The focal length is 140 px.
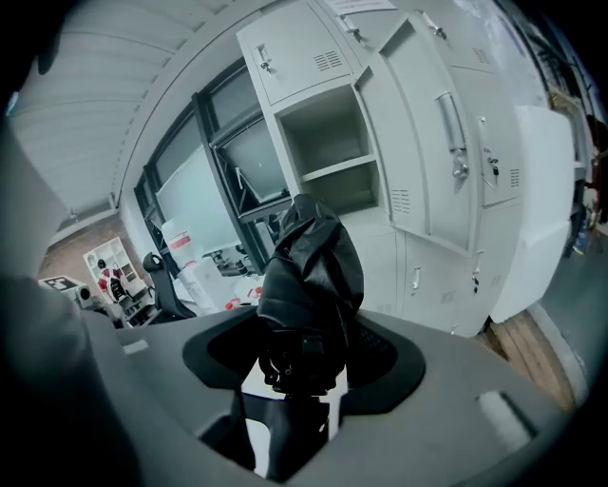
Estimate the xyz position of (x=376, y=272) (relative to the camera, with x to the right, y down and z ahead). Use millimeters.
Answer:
(251, 112, 463)

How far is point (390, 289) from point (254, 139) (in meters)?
1.512

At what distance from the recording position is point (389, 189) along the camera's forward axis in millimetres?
353

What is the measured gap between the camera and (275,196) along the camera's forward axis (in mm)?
1486

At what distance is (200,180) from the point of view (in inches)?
55.35

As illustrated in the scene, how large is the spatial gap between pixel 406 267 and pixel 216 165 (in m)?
1.656

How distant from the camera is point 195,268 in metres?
1.079

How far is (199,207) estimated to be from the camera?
1561 millimetres

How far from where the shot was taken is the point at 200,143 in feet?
4.043

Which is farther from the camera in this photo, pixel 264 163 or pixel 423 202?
pixel 264 163

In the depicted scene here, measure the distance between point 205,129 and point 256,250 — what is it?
140.6cm

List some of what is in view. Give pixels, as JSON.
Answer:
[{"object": "folded black fabric umbrella", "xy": [308, 266]}, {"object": "tall locker door", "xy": [433, 143]}]

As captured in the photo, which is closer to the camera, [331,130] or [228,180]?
[331,130]

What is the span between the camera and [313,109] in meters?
0.387

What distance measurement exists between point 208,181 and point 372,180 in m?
1.658

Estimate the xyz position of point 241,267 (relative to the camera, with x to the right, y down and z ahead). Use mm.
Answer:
(-724, 315, 1558)

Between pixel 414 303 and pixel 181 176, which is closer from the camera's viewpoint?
pixel 414 303

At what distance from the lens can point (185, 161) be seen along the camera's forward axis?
4.511 ft
